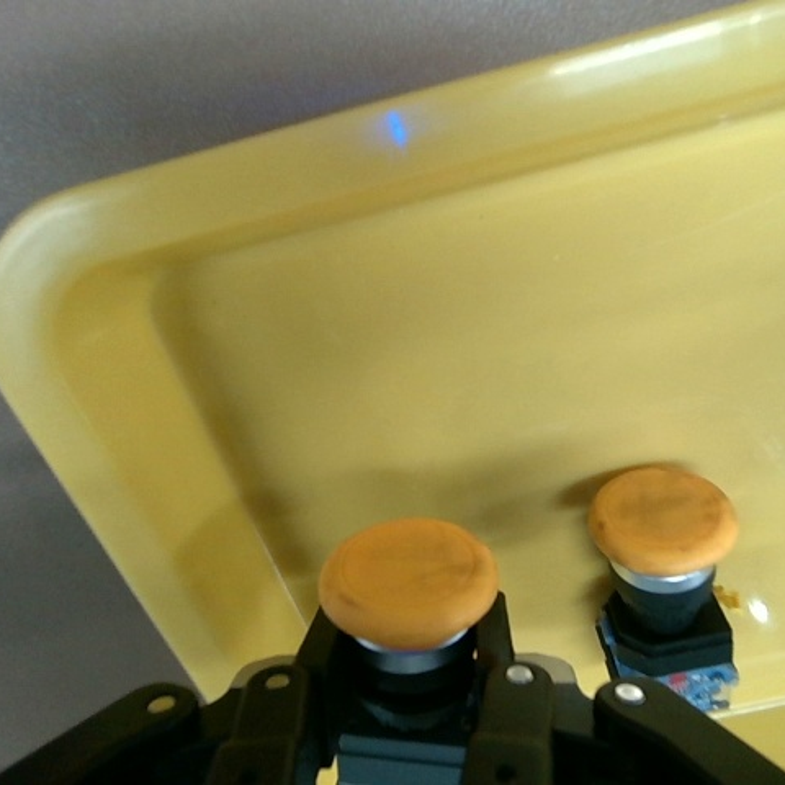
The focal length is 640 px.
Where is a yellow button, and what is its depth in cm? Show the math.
Position in the image: (409, 581)
Edge pixels: (319, 584), (496, 584)
Apparent span = 496 − 319 = 177 px
Physical span ≈ 3.7 cm
Depth = focal length × physical span / apparent span = 640 × 3.7 / 177 = 13.4 cm
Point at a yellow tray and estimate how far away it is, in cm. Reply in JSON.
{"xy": [682, 244], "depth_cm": 15.7}
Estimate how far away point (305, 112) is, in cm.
13.8
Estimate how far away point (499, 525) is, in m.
0.20
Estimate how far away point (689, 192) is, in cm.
15.1
